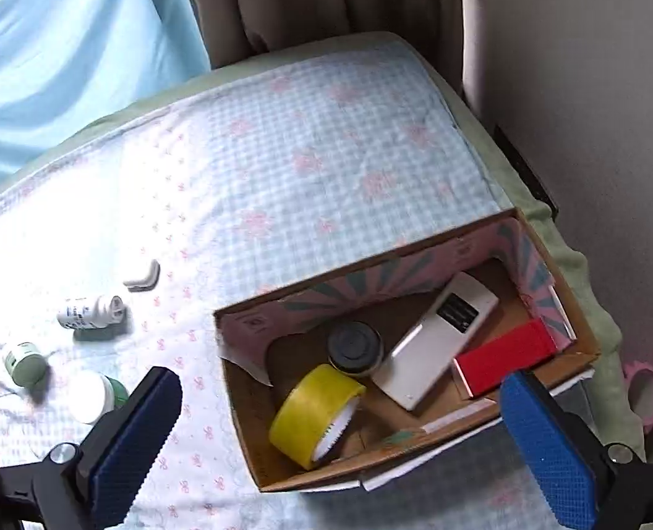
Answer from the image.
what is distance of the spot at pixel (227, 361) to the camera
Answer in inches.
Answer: 13.1in
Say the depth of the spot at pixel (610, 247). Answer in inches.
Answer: 19.6in
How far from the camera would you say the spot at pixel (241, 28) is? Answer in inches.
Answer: 26.8in
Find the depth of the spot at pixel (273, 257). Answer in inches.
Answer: 18.7in
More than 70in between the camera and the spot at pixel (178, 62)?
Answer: no
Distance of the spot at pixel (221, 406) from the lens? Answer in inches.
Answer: 16.0in
